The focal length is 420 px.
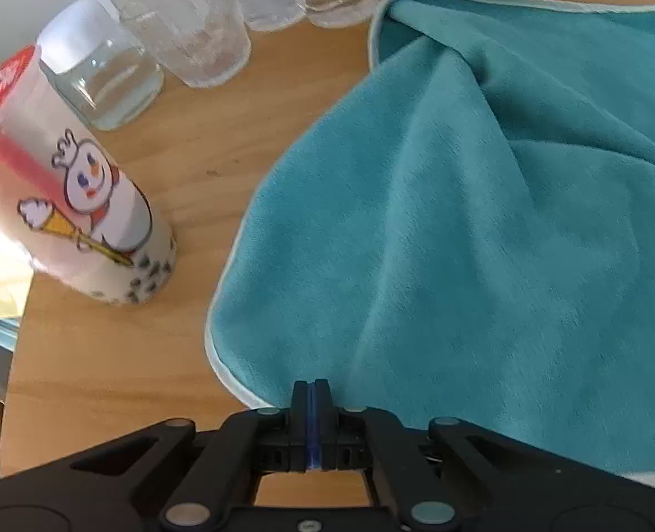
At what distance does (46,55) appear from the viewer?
8.53 inches

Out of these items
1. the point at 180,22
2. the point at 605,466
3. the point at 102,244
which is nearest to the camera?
the point at 605,466

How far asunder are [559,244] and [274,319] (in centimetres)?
12.4

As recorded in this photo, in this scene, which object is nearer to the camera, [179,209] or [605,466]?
[605,466]

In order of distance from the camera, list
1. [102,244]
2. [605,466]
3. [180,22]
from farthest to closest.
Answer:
1. [180,22]
2. [102,244]
3. [605,466]

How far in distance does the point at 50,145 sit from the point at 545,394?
20.9 centimetres

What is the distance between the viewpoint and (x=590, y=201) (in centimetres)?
15.9

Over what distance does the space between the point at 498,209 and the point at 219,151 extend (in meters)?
0.17

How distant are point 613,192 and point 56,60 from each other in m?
0.35

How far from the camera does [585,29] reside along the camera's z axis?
8.16 inches

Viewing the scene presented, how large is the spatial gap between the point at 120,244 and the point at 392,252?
0.12 m

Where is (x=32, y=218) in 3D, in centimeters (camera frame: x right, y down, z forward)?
(-11.5, -2.0, 13.2)

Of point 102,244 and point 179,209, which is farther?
point 179,209

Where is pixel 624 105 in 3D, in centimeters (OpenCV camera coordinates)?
(16.7, -9.2, 17.7)

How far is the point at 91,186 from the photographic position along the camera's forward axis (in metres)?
0.15

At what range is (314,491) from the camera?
0.15 m

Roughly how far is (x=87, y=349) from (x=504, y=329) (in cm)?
21.9

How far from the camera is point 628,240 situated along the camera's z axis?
14.7cm

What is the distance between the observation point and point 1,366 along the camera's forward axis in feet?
1.45

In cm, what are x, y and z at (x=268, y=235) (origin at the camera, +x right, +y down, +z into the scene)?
(-2.5, -1.3, 17.4)

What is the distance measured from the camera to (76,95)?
252 millimetres

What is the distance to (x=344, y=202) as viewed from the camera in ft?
0.59

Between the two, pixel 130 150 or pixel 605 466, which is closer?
pixel 605 466
